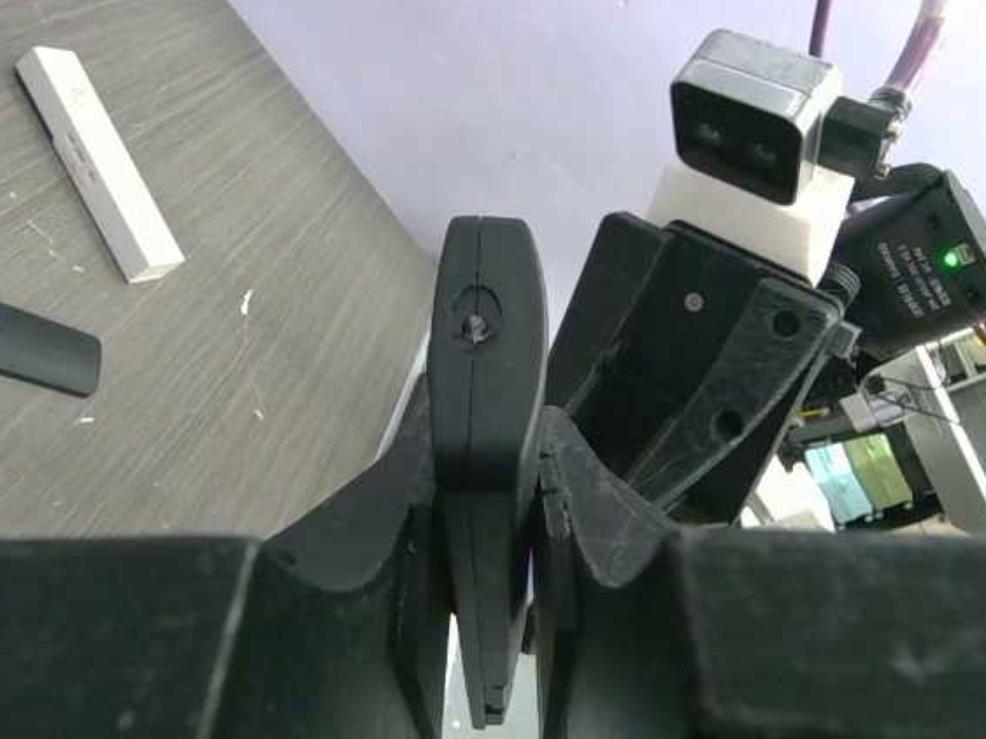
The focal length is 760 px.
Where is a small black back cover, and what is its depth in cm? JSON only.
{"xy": [44, 353], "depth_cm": 39.0}
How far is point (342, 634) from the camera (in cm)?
4.9
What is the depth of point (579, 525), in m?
0.082
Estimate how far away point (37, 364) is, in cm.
38.5
